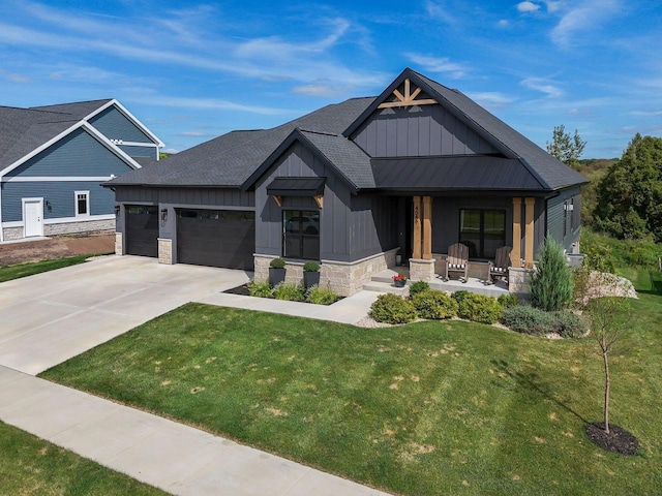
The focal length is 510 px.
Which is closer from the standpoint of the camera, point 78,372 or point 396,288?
point 78,372

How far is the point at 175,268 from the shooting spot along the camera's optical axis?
20.5 m

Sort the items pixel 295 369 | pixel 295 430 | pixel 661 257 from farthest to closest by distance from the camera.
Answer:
pixel 661 257 > pixel 295 369 > pixel 295 430

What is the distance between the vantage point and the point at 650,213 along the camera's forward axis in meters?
30.7

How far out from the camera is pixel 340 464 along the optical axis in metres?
7.26

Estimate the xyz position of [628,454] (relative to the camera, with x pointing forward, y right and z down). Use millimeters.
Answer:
(7473, 4327, 3002)

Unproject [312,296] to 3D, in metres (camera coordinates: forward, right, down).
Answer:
(15.05, -0.53, 1.41)

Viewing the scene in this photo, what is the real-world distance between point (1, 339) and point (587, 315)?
14.8 metres

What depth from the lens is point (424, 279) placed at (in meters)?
15.8

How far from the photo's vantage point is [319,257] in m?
16.3

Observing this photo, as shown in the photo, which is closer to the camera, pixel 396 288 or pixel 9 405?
pixel 9 405

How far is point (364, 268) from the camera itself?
16297mm

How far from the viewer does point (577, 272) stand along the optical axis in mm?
14594

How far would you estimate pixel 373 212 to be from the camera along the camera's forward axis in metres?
17.0

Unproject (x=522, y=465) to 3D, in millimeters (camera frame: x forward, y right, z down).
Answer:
(7184, 2684, 3045)

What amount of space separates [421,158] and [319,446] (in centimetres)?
1152

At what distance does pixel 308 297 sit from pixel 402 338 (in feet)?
13.9

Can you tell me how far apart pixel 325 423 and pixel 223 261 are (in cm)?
1298

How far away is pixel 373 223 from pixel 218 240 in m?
6.86

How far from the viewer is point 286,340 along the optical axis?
11.6 m

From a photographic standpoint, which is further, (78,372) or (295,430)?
(78,372)

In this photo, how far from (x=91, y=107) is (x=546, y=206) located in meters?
37.8

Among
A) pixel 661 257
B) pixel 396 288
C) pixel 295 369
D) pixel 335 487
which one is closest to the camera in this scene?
pixel 335 487
